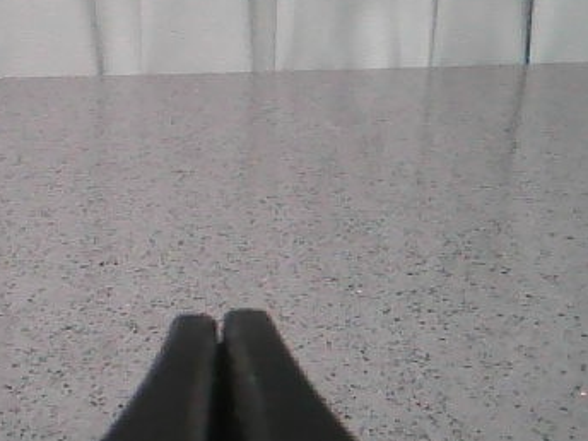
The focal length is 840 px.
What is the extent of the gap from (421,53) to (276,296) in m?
0.434

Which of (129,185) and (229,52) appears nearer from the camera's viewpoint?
(129,185)

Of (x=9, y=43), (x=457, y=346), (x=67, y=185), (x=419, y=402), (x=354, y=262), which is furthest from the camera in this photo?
(x=9, y=43)

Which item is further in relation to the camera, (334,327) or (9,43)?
(9,43)

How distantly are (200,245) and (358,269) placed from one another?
0.254ft

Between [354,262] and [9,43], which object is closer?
[354,262]

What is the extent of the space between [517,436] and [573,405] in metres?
0.029

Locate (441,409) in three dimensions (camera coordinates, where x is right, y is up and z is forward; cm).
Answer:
(5.0, -6.5, 30.3)

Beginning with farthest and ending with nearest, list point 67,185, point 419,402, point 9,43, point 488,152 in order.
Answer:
point 9,43, point 488,152, point 67,185, point 419,402

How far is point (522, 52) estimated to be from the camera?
2.480 feet

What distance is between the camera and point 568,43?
0.752m

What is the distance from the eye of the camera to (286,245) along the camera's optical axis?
41.4cm

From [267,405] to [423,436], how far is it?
21.0cm

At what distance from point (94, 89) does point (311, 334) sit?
0.386 metres

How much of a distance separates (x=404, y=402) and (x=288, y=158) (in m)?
0.246

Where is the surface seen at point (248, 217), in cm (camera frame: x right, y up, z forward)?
(-2.4, 0.1, 44.3)

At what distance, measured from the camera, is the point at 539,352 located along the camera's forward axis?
33.6cm

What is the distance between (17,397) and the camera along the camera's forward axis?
0.299m

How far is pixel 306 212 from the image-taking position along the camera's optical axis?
1.473 ft

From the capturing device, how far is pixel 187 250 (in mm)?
405

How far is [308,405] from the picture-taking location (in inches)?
3.61

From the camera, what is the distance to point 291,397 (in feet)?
0.305

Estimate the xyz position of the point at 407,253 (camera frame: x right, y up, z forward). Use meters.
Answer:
(0.053, -0.016, 0.410)
